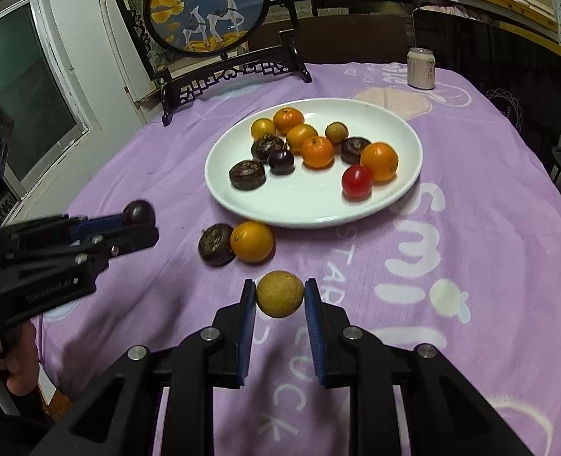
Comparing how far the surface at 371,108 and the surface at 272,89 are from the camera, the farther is the surface at 272,89.
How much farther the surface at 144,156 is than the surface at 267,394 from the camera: 29.2 cm.
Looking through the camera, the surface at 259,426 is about 12.7 cm away.
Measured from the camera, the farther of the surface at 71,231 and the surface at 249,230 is the surface at 249,230.
